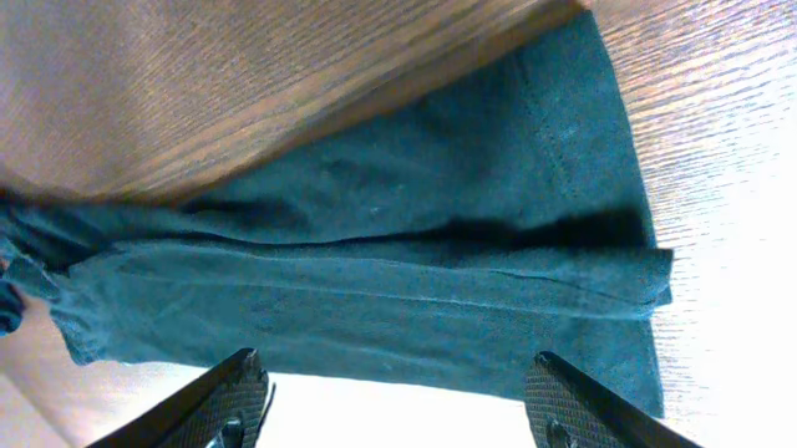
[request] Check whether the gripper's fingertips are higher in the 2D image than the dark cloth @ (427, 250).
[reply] no
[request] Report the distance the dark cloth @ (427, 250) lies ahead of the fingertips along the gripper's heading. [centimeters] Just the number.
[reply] 7.4
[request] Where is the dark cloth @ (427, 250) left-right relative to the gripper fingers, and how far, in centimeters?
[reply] 1.3 right
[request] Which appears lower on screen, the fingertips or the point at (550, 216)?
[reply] the fingertips
